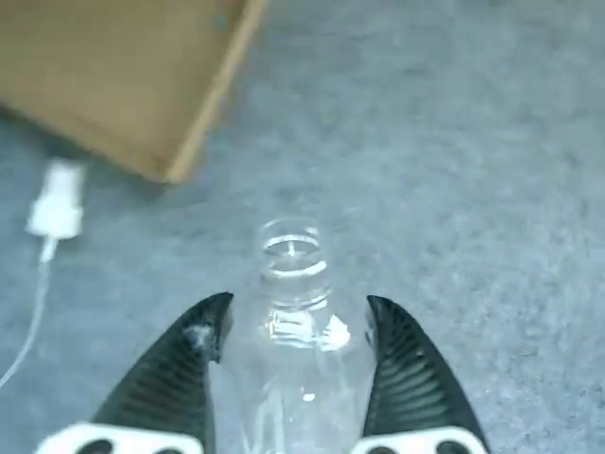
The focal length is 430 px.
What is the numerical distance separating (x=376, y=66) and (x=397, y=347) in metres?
0.186

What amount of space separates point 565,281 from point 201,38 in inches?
10.35

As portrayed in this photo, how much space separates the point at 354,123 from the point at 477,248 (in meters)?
0.109

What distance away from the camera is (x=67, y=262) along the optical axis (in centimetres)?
24.4

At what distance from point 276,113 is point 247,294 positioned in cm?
10.7

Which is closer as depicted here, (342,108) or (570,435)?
(342,108)

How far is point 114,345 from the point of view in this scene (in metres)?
0.254

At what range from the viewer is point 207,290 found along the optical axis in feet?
0.834

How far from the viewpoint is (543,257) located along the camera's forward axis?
0.882 feet

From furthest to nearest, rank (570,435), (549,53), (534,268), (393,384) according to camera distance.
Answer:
(570,435) → (534,268) → (549,53) → (393,384)

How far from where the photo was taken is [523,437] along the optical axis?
289 millimetres

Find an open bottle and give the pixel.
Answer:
(294, 284)

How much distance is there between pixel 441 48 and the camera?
243 mm

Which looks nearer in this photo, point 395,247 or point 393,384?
point 393,384

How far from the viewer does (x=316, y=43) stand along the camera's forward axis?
0.237 meters

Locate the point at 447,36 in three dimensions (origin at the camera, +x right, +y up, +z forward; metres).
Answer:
(0.076, 0.108, 0.243)

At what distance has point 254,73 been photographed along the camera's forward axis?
0.777ft

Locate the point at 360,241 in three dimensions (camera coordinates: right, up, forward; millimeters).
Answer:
(29, -9, 257)
